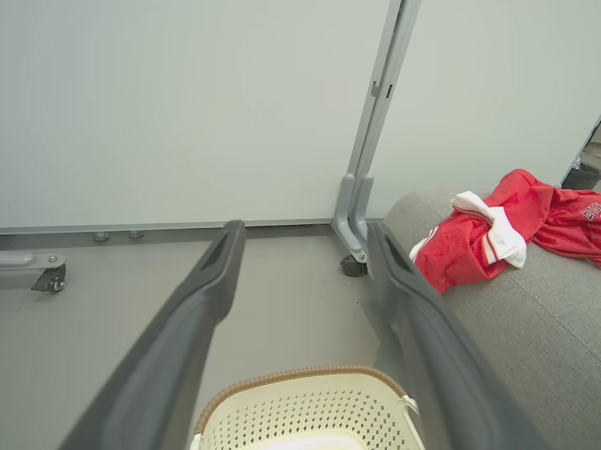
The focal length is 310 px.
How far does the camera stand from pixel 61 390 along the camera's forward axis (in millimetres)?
496

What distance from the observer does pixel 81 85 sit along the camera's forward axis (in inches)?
22.53

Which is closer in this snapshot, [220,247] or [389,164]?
[220,247]

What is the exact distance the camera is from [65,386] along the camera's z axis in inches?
19.73

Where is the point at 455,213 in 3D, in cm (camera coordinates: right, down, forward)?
(26.1, -2.0, 51.6)

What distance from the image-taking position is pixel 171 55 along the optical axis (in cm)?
59.7

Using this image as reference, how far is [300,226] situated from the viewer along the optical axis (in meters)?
1.033

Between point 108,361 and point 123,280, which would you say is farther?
point 123,280

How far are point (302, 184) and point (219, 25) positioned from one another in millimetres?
429

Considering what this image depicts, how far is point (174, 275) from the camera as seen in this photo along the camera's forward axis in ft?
2.463

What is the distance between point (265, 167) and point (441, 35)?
0.564 metres

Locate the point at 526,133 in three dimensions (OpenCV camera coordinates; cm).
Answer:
(78.4, -31.8, 104.1)

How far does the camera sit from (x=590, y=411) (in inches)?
12.53

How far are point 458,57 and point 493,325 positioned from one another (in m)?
0.726

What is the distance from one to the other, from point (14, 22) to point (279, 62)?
49.0 centimetres

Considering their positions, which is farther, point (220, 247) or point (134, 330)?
point (134, 330)

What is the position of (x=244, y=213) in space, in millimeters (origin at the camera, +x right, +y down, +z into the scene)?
(-155, -33, 855)

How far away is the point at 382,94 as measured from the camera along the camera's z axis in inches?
31.30

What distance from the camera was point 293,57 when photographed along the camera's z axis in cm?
67.7

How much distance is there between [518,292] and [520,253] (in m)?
0.055

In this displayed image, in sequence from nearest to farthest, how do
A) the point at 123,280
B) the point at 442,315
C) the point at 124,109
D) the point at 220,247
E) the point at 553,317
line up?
the point at 442,315
the point at 220,247
the point at 553,317
the point at 124,109
the point at 123,280

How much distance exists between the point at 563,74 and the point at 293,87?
91.7 centimetres

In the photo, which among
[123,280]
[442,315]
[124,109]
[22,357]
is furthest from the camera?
[123,280]
